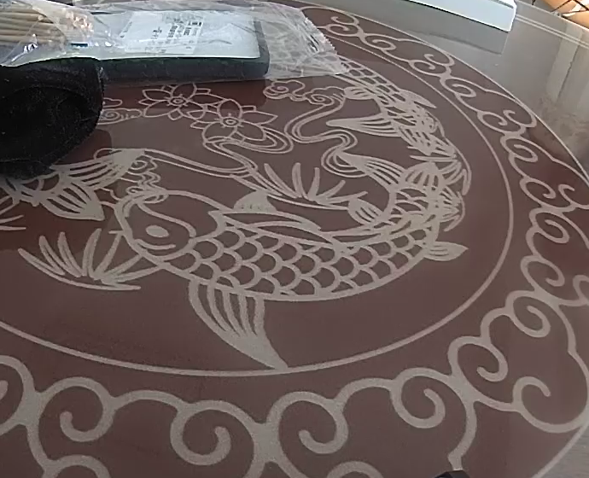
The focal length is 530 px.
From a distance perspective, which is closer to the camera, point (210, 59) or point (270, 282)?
point (270, 282)

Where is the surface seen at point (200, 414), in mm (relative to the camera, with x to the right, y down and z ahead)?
(-23, 43, 122)

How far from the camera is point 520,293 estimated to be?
6.67 inches

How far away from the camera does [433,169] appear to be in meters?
0.210

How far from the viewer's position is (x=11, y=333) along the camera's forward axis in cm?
12.9

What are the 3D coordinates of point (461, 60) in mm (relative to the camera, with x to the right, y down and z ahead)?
(106, -112, 303)

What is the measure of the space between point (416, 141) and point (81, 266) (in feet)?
0.485

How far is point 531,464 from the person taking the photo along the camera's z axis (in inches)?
4.93

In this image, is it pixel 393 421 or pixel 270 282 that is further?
pixel 270 282

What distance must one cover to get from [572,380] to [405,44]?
22.4 cm

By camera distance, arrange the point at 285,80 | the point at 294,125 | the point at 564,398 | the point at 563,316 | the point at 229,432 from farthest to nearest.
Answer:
the point at 285,80, the point at 294,125, the point at 563,316, the point at 564,398, the point at 229,432

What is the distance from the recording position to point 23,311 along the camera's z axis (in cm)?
13.5

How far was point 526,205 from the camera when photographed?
0.206 metres

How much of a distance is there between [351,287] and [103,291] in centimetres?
7.3

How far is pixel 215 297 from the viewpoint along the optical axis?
14.8 cm

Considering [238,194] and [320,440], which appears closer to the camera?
[320,440]

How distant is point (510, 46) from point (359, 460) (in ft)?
1.084

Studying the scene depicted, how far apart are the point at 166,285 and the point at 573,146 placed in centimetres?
22.6

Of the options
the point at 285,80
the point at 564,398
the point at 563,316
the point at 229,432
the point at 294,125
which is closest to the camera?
the point at 229,432

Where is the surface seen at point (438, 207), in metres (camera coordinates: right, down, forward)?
(0.054, -0.013, 0.193)

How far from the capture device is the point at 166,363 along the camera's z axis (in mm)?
131

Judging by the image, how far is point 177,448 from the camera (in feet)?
0.377

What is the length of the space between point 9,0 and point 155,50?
0.075m
